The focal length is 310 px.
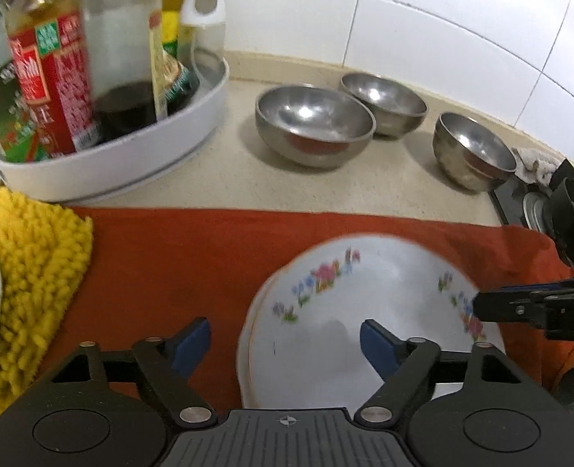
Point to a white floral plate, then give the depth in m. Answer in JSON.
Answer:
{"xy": [370, 303], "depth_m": 0.174}

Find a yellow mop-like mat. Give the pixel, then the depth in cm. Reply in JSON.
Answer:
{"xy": [34, 262], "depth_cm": 17.0}

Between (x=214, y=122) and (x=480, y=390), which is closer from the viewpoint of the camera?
(x=480, y=390)

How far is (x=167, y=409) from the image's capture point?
5.9 cm

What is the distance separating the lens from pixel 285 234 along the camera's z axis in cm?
23.4

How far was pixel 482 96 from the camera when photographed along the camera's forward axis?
39.1 centimetres

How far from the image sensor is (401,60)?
0.380m

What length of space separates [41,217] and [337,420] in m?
0.259

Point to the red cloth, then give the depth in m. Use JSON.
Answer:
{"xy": [190, 254], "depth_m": 0.213}

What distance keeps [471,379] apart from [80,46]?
0.943 feet

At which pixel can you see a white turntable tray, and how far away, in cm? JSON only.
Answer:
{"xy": [124, 168], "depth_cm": 22.3}

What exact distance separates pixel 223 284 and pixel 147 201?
0.107m

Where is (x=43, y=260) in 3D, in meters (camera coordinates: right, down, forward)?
(-0.180, 0.016, 0.173)

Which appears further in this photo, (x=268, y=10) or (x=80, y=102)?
(x=268, y=10)

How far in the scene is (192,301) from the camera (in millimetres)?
190

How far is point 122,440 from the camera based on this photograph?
0.145ft

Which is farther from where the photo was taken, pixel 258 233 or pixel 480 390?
pixel 258 233

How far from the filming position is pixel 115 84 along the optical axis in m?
0.188

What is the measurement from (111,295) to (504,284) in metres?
0.323

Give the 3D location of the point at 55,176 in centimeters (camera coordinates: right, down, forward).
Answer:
(-18.7, -5.0, 19.4)

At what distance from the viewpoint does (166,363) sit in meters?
0.081
